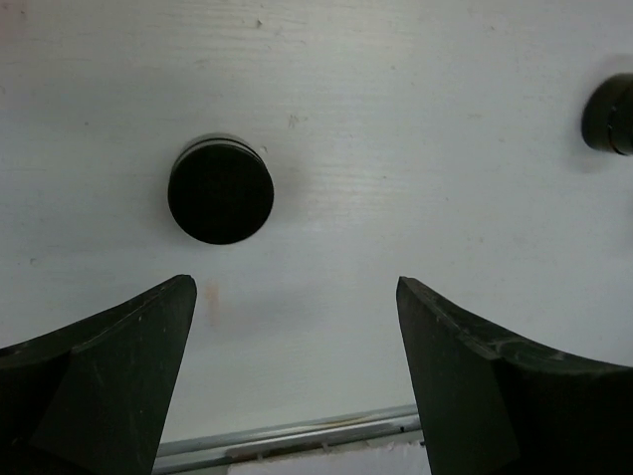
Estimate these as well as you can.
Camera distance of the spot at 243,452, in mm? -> 275 millimeters
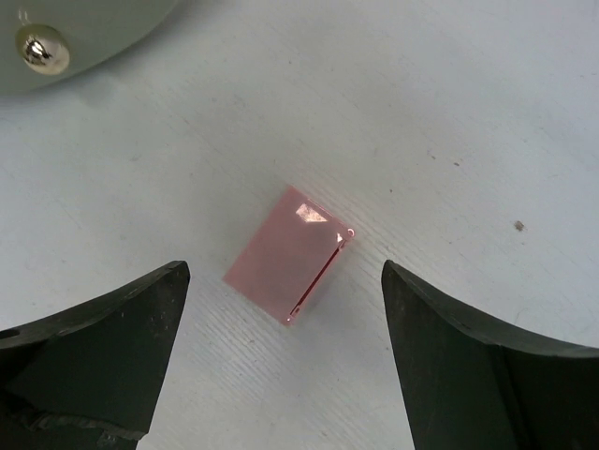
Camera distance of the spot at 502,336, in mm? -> 77 millimeters
